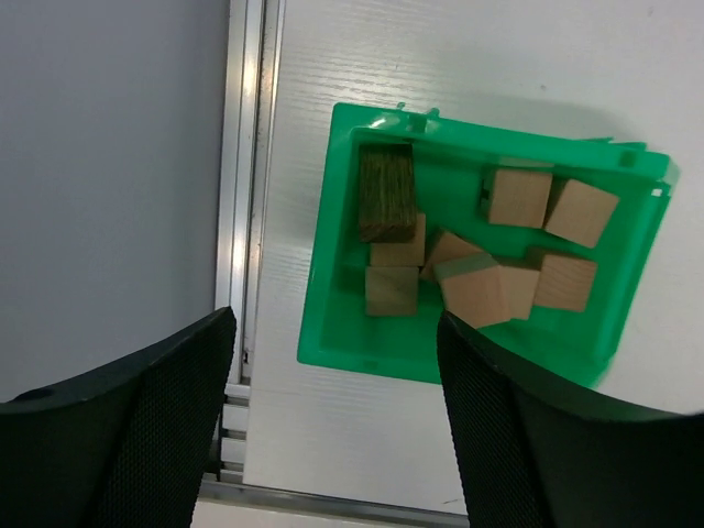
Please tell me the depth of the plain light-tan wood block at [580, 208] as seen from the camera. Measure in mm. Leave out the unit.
223
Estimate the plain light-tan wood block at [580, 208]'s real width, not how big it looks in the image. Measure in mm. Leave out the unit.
32
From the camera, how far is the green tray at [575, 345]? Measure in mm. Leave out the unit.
247
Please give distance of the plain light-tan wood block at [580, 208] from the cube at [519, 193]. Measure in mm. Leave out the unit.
33
